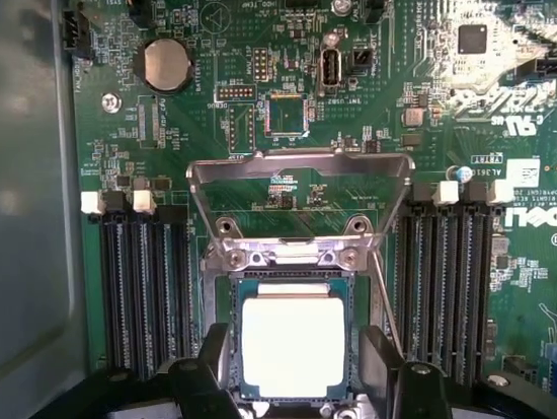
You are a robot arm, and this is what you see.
closest to cam between the cpu cover located at column 299, row 167 and the spot at pixel column 20, row 339?
1: the cpu cover located at column 299, row 167
2: the spot at pixel column 20, row 339
Answer:
2
Range to the thin metal locking lever located at column 386, row 300?
1: 16.7 centimetres
2: 11.0 centimetres
Answer:
1
Estimate the distance from the camera to the coin battery located at column 167, row 64.
1: 15.7 centimetres
2: 41.0 centimetres
3: 25.4 centimetres
Answer:
1
What is the direct line distance between the coin battery located at column 167, row 64 and the cpu cover located at column 299, row 167?
1: 4.3 centimetres
2: 6.7 centimetres
3: 2.8 centimetres
Answer:
2
Please report the distance between the lens and the spot at pixel column 211, row 62.
1: 10.4 centimetres
2: 16.2 centimetres
3: 25.2 centimetres
Answer:
2
The spot at pixel column 434, row 145 — depth?
1: 33.6 centimetres
2: 16.5 centimetres
3: 8.1 centimetres
Answer:
2
how far is the thin metal locking lever located at column 386, row 300 from the spot at pixel column 510, row 125 in real life
1: 8.7 centimetres
2: 16.9 centimetres
3: 4.4 centimetres
Answer:
1
Depth reading at the spot at pixel column 409, row 82?
1: 3.4 centimetres
2: 7.5 centimetres
3: 16.3 centimetres
Answer:
3
